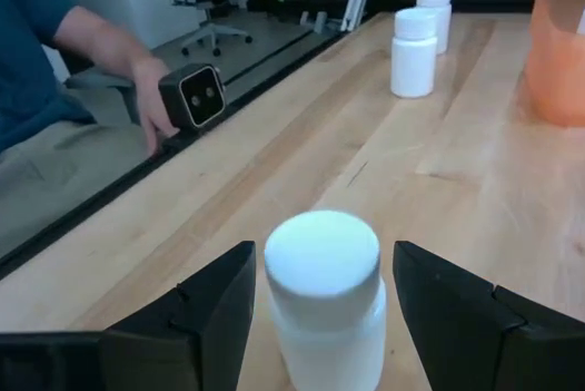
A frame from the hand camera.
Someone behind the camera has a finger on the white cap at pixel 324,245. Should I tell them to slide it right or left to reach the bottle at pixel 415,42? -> right
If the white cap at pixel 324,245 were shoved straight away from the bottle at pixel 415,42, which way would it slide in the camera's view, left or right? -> left
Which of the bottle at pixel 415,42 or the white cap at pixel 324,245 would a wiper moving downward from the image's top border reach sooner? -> the bottle
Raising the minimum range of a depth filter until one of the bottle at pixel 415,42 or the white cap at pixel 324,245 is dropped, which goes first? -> the white cap
